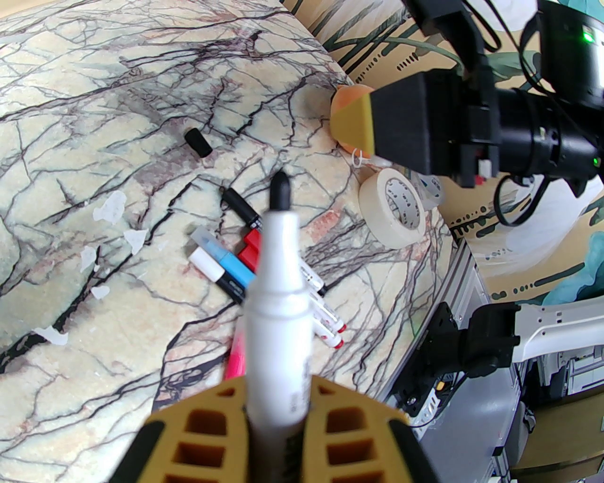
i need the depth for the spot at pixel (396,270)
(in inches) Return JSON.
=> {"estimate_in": 16.5}
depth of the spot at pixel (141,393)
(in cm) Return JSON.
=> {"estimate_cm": 20.7}
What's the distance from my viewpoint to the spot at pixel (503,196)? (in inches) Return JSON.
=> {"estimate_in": 19.7}
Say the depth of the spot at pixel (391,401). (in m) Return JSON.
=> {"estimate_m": 0.335}
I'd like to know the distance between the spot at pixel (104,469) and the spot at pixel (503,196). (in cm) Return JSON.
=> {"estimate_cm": 73.4}
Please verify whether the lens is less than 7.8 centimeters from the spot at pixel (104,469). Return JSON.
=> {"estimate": false}
